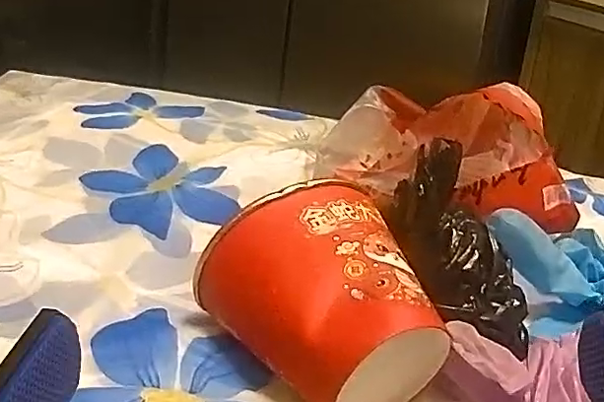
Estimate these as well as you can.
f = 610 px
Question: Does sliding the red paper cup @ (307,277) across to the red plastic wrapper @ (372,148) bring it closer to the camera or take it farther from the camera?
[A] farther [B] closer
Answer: [A] farther

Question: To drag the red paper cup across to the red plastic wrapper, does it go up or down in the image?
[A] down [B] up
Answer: [B] up

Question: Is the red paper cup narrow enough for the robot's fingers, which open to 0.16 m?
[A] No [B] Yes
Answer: [B] Yes

